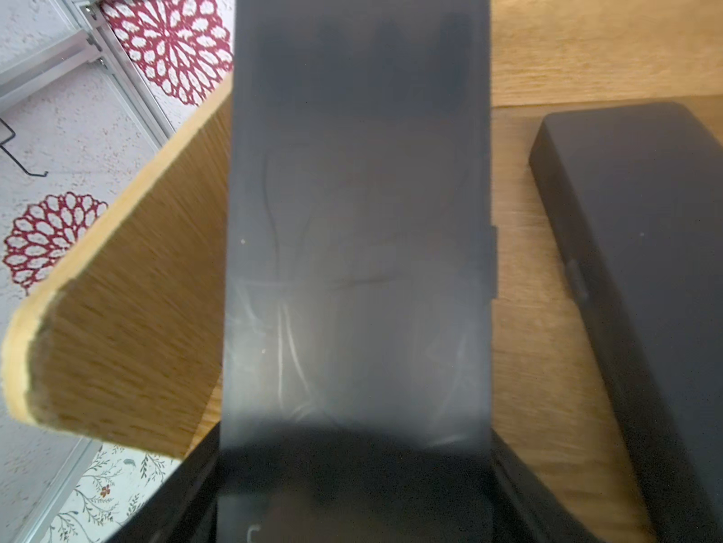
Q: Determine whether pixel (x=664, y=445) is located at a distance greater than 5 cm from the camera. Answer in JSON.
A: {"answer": true}
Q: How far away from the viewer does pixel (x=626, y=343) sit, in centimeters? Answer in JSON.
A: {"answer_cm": 10.6}
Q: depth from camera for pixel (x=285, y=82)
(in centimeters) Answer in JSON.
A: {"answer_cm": 7.4}
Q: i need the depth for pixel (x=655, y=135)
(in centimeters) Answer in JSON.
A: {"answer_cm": 15.2}
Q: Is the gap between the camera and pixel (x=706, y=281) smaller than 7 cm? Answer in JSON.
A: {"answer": false}
